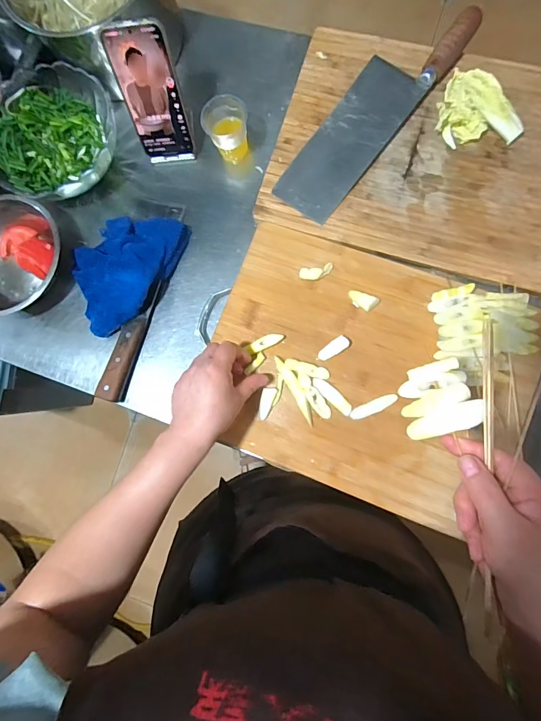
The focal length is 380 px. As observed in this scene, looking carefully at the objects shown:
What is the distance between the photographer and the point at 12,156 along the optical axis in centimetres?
54.2

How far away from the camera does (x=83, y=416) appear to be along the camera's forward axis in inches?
61.40

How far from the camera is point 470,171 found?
506 mm

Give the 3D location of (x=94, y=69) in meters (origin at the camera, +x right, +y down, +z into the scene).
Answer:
(-0.259, -0.429, 0.564)

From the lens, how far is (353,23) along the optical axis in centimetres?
172.6

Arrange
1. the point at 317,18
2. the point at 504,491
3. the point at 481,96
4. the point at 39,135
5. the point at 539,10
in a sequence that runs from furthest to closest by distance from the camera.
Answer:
1. the point at 317,18
2. the point at 539,10
3. the point at 39,135
4. the point at 481,96
5. the point at 504,491

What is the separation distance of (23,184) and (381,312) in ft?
1.747

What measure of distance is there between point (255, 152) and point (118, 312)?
0.310 metres

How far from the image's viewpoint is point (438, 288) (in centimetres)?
47.6

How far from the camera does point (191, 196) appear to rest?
22.66 inches

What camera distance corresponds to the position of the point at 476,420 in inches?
11.99

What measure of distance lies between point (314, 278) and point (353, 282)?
0.174 ft

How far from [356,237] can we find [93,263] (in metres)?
0.369

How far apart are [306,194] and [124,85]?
270 millimetres

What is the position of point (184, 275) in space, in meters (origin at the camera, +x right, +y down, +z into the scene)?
(-0.123, -0.122, 0.549)

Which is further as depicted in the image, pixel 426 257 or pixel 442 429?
pixel 426 257

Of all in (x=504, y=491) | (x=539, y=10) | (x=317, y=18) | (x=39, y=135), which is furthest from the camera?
(x=317, y=18)

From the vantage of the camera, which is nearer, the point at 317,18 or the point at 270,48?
the point at 270,48

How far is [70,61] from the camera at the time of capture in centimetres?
54.8

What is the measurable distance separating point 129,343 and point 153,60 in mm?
351

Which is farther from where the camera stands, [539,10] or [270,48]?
[539,10]

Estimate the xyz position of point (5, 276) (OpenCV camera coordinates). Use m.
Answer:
(-0.393, -0.124, 0.567)

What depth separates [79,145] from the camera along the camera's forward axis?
1.883ft
